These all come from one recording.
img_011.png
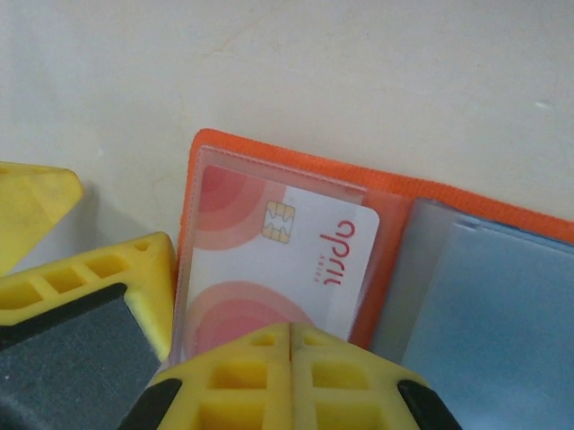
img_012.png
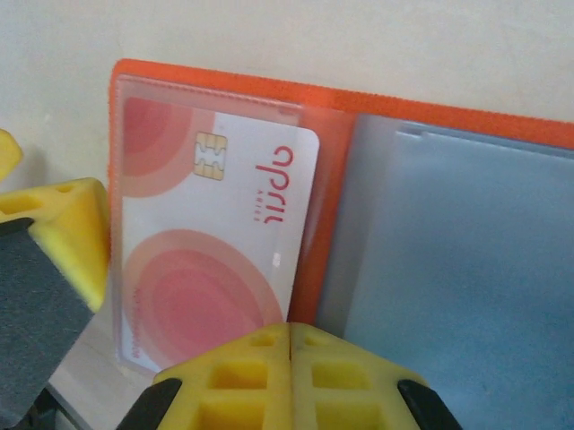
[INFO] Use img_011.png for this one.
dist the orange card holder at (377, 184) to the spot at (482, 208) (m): 0.027
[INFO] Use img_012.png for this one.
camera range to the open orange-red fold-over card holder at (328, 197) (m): 0.083
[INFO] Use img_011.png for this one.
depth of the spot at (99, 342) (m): 0.088
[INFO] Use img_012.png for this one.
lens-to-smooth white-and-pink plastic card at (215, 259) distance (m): 0.094
